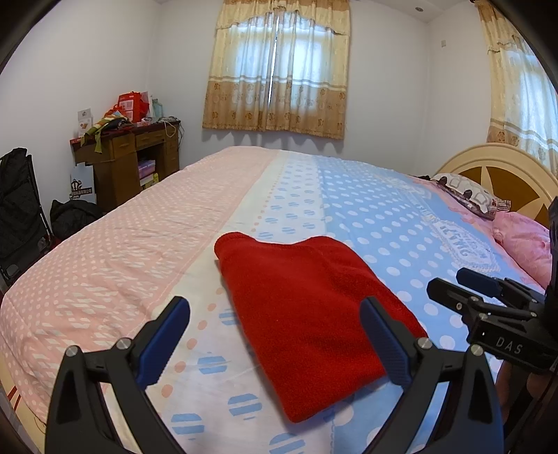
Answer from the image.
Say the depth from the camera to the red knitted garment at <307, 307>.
About 20.5 cm.

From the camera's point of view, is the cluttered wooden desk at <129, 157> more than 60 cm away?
Yes.

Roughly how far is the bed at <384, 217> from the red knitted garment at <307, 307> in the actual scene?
About 49.3 cm.

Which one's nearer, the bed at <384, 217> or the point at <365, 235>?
The point at <365, 235>.

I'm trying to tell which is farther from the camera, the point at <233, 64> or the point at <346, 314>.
The point at <233, 64>.

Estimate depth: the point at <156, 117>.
About 181.0 cm.

